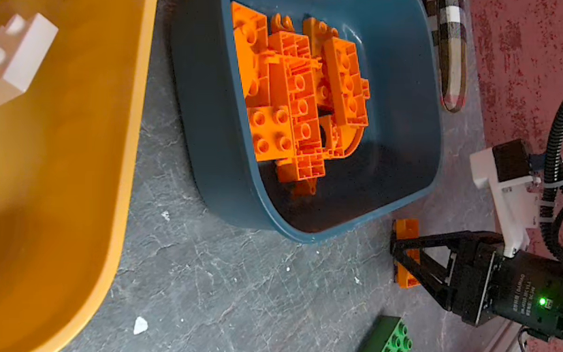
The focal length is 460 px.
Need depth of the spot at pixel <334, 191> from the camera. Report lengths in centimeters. Looks like 38.2 cm.
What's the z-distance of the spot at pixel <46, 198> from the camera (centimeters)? Close to 20.3 cm.
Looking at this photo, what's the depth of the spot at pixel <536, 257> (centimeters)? Estimated at 38.0 cm.
